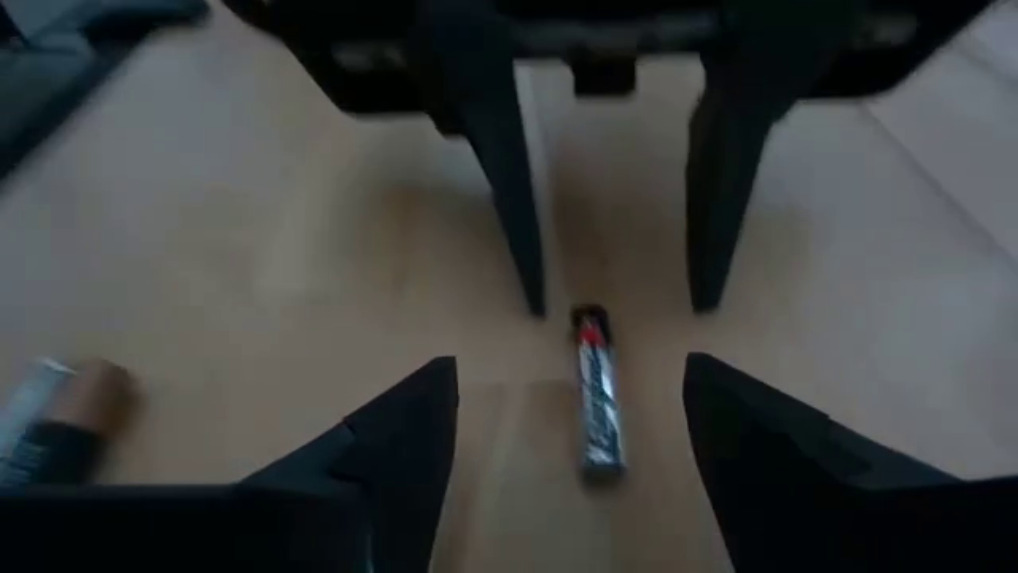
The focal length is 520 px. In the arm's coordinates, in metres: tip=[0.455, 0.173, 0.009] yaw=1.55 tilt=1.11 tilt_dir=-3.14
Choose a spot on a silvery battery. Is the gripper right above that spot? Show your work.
Silvery battery: at (602, 463)
Where the gripper would land: (561, 418)
Gap right in the image ≈ 0.007 m
Gap up in the image ≈ -0.013 m
Image right, in the arm's axes = (cos(yaw), sin(yaw)) = (cos(1.55), sin(1.55)) = (0.021, 1.000)
Image up, in the arm's axes = (-sin(yaw), cos(yaw)) = (-1.000, 0.021)
Move = gap right * image right + gap up * image up = 0.007 * (0.021, 1.000) + (-0.013) * (-1.000, 0.021) = (0.013, 0.007) m
Goal = tip + move = (0.455, 0.173) + (0.013, 0.007) = (0.468, 0.180) m
Distance to move = sqrt(0.013^2 + 0.007^2) = 0.015 m
Lined up (within 0.02 m)? 0.015 < 0.02, so yes
